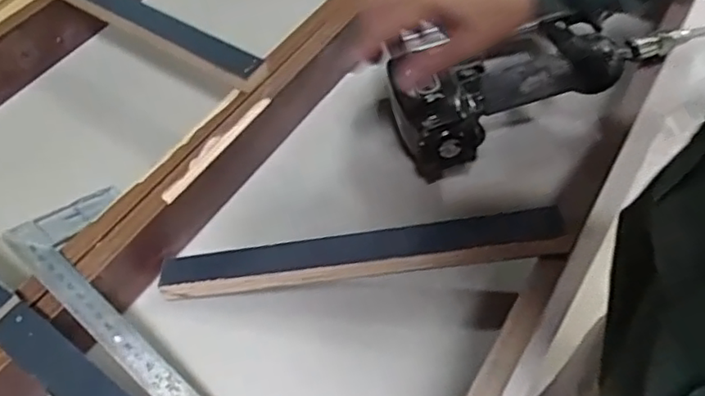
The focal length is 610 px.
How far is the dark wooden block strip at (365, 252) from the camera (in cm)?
48.1
